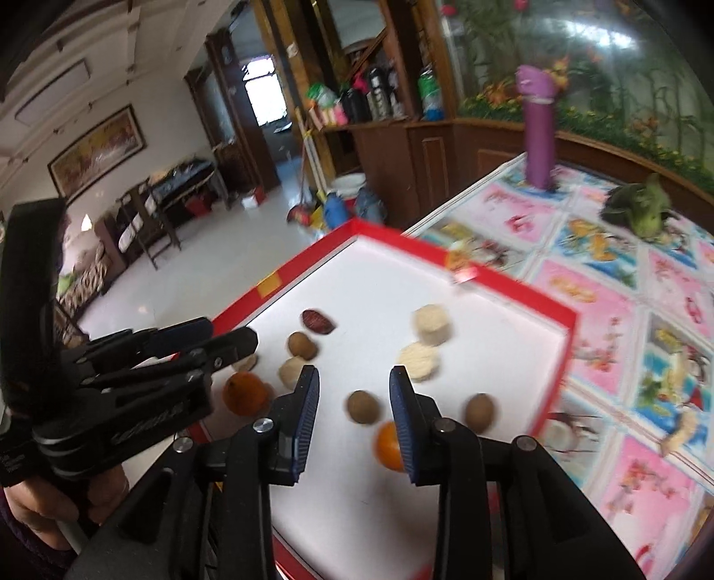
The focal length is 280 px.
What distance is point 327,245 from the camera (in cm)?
29.8

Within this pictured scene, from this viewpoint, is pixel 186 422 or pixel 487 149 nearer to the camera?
pixel 186 422

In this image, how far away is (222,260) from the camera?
83.08 inches

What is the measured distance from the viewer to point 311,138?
1727mm

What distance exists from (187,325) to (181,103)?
16.604ft

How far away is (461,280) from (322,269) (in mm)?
147

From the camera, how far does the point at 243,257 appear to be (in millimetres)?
2043

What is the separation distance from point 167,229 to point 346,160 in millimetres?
2208

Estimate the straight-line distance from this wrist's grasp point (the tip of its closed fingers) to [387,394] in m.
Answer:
0.066

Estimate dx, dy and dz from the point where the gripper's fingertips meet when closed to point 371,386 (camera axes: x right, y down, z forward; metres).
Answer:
(0.011, 0.024, 0.062)

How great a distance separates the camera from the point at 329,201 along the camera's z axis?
62.80 inches

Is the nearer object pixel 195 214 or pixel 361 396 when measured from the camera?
pixel 361 396

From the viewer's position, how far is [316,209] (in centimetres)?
214.7

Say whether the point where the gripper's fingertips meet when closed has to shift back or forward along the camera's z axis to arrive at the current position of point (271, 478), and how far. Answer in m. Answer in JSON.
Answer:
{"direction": "back", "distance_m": 0.066}

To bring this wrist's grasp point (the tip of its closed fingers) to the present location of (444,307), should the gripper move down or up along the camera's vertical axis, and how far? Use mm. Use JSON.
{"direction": "up", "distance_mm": 32}

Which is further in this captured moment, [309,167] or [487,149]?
[309,167]

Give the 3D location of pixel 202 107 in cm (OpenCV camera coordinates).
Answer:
(-244.2, -313.4, 309.2)

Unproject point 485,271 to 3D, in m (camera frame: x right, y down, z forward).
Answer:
(0.115, -0.026, 0.221)

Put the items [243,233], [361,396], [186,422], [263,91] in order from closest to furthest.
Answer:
[186,422], [361,396], [243,233], [263,91]

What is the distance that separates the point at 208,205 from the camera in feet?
11.059

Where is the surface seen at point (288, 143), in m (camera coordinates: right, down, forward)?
(-1.023, -2.453, 3.682)

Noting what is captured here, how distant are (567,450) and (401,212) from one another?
1.632 meters

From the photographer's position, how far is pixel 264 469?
0.063m

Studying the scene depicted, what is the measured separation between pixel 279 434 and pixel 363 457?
0.103 meters

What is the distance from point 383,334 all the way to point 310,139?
195.3 centimetres

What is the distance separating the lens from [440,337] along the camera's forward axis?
19.5cm

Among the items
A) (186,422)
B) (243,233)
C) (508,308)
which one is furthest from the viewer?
(243,233)
